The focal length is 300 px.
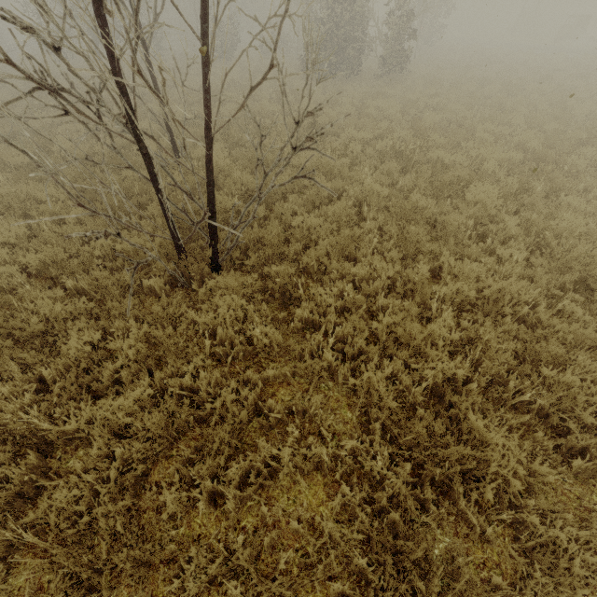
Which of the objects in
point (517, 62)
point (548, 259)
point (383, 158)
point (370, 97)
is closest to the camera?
point (548, 259)

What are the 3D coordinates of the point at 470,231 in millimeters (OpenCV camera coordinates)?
(3372, -1307, 5848)

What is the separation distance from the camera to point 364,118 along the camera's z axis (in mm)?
10672

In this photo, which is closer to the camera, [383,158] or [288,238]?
[288,238]

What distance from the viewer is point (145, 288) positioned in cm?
475

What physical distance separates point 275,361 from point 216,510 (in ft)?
5.53

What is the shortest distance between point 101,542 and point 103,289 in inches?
128

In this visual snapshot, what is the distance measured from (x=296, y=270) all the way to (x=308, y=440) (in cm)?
263

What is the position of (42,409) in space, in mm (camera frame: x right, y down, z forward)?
(-2661, 1149, 3102)

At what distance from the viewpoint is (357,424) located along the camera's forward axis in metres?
3.31

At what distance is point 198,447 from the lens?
3094 mm

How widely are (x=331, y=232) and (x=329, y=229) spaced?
10 centimetres

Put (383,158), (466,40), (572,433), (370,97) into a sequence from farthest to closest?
(466,40), (370,97), (383,158), (572,433)

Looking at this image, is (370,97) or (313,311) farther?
(370,97)

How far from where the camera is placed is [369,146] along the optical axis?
354 inches

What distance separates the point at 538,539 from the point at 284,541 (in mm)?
2052

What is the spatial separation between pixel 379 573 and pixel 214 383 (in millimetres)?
2234

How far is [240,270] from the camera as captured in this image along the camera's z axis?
5.29 m

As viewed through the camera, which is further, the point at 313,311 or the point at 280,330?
the point at 313,311

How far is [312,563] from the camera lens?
2.48 metres

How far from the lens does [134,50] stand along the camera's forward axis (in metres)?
2.93

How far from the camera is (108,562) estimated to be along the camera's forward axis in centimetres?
227

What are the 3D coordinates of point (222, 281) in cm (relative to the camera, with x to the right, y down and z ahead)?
(-112, -25, 441)
